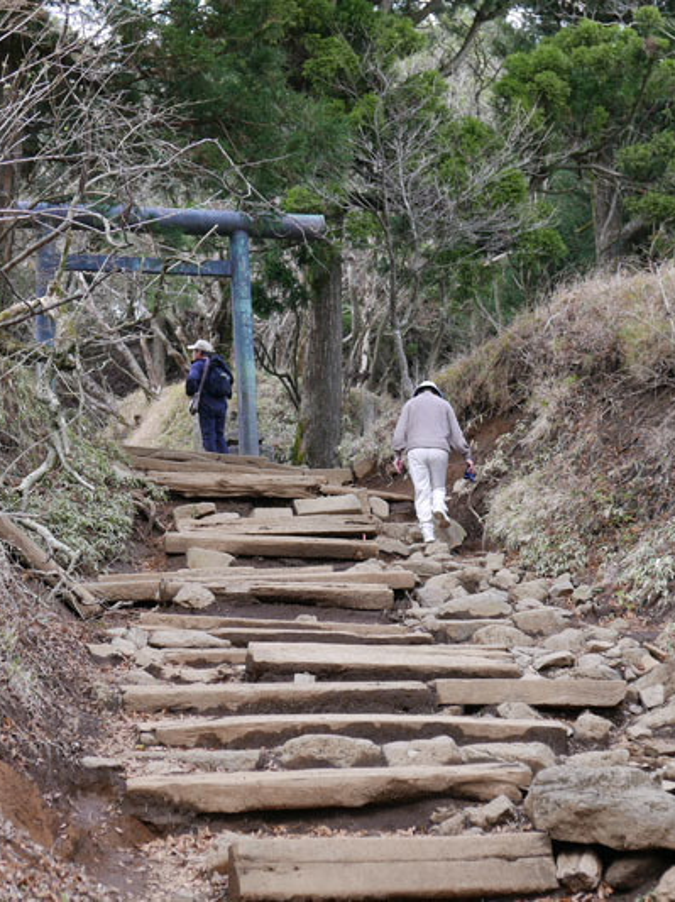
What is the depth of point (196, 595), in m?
7.816
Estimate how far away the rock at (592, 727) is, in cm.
600.4
